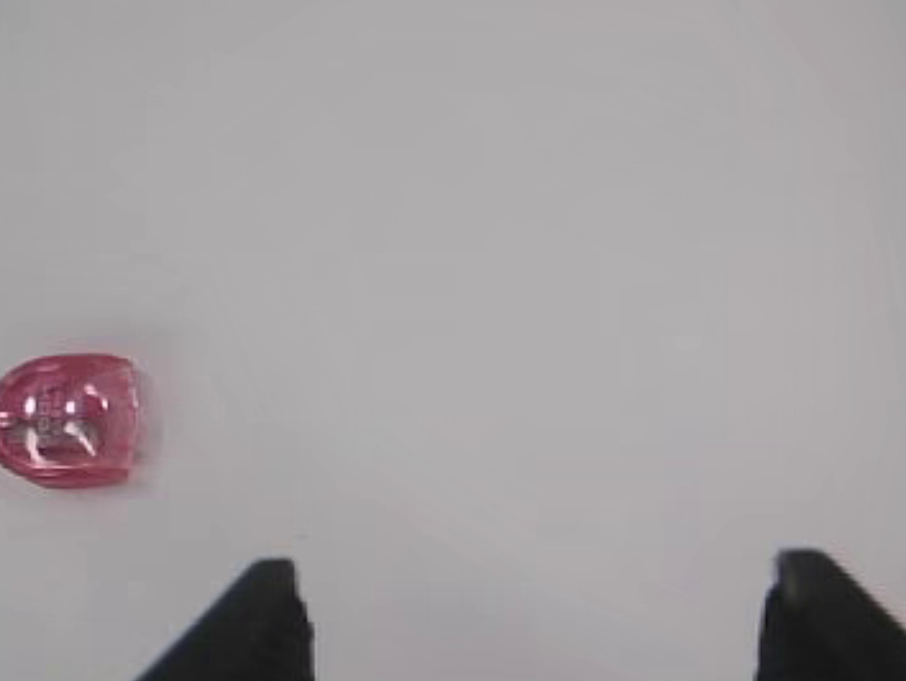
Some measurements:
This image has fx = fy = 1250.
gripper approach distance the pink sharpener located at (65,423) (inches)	9
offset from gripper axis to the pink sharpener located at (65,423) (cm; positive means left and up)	[+13, -10]
